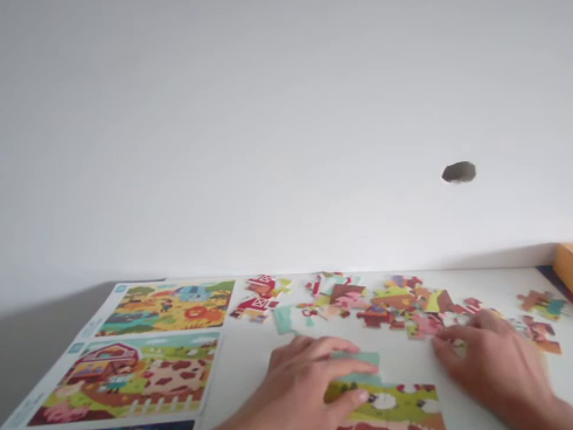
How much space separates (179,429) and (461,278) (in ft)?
1.33

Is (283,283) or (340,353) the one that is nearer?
(340,353)

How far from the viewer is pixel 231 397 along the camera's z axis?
38.5 cm

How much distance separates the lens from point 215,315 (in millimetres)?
508

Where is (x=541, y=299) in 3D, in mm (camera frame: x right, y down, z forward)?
(343, 151, 458)

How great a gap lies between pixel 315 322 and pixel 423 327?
0.439 feet

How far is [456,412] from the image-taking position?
0.34 meters

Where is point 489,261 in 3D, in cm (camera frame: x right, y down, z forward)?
(31.2, 9.5, 52.9)

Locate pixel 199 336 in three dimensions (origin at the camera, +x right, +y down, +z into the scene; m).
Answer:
(-0.100, 0.191, 0.474)

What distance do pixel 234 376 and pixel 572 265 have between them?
454 millimetres

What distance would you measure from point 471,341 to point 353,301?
174 millimetres

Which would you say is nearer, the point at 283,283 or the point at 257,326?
the point at 257,326

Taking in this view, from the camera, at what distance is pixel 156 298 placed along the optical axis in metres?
0.56

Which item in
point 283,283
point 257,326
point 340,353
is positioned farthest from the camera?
point 283,283

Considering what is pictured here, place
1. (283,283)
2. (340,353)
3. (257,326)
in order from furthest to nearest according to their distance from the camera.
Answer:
1. (283,283)
2. (257,326)
3. (340,353)

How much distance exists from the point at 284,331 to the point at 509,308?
291 millimetres

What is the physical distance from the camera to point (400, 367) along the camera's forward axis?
392mm

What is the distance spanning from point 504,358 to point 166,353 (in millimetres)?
358

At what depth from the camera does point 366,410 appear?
0.35 meters

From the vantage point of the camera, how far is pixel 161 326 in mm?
500

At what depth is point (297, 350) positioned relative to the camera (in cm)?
39.5

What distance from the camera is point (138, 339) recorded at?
48.2 centimetres
